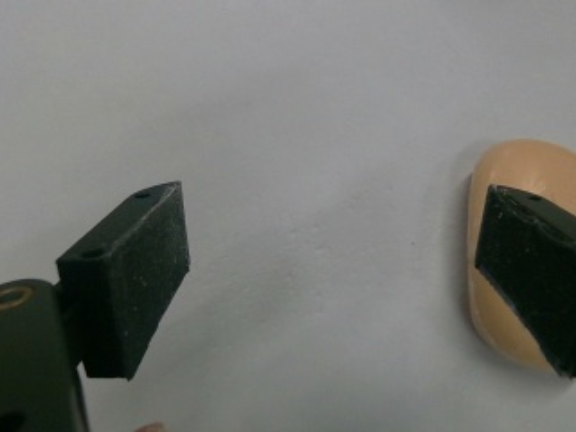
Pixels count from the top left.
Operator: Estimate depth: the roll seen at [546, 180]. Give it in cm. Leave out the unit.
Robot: 15.1
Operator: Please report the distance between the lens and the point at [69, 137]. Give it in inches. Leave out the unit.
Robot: 6.5
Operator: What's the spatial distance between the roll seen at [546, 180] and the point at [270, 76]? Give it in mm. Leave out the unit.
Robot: 128
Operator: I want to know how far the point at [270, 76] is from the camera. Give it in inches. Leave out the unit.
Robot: 7.3
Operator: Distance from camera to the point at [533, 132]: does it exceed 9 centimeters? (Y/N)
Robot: Y
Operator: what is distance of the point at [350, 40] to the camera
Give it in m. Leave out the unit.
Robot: 0.199
